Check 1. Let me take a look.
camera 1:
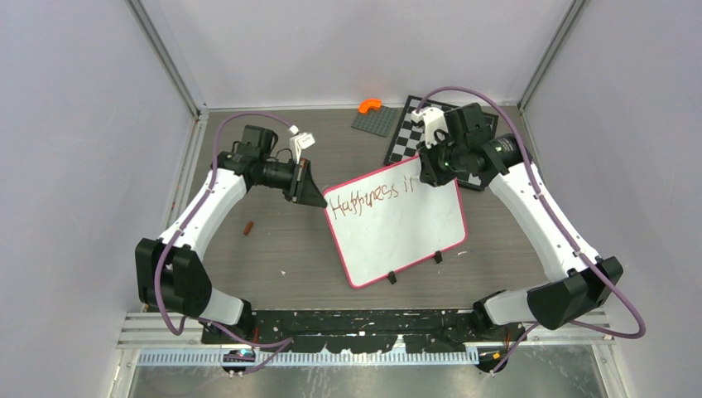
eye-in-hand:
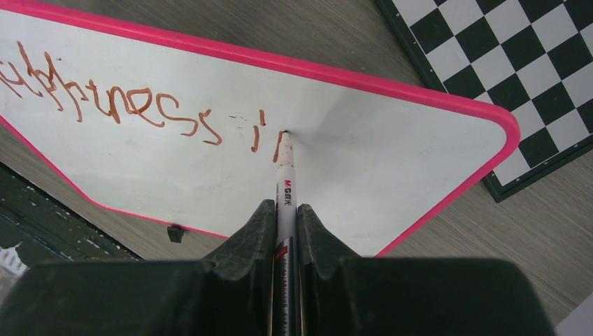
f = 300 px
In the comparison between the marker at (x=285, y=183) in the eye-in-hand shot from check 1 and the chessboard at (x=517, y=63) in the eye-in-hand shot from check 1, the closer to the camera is the marker.
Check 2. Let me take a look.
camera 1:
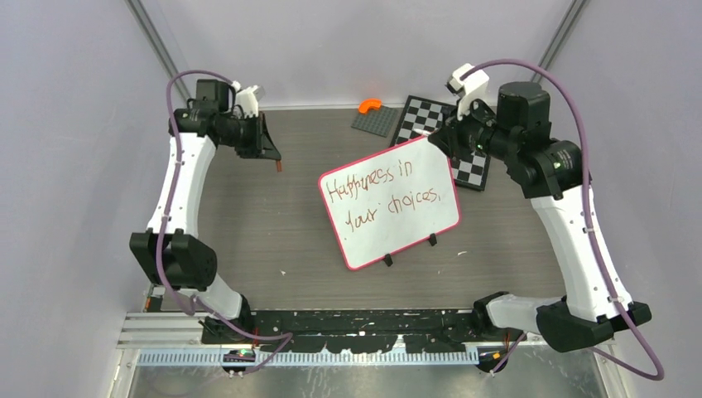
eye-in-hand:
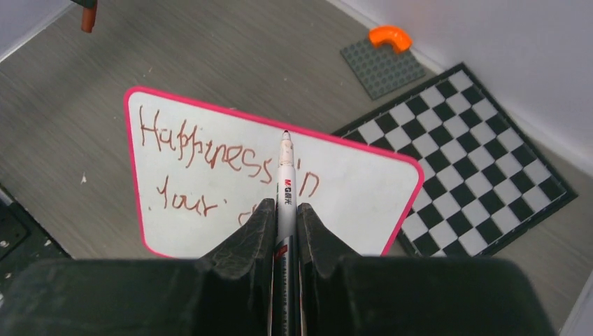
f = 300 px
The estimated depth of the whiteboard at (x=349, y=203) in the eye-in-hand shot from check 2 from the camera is 13.9 inches.
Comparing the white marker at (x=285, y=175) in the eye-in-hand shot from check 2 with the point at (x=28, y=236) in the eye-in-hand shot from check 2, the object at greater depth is the point at (x=28, y=236) in the eye-in-hand shot from check 2.
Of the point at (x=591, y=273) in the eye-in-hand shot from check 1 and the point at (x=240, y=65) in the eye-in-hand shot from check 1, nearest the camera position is the point at (x=240, y=65) in the eye-in-hand shot from check 1.
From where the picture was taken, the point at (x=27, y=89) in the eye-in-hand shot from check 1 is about 7.8 inches away.
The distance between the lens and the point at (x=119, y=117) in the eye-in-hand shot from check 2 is 22.7 inches.
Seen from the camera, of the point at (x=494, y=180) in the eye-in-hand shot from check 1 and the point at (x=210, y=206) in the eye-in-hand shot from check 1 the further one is the point at (x=494, y=180) in the eye-in-hand shot from check 1.
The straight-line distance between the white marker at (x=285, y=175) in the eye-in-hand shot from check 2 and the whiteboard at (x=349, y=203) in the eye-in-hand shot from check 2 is 8.5 inches.
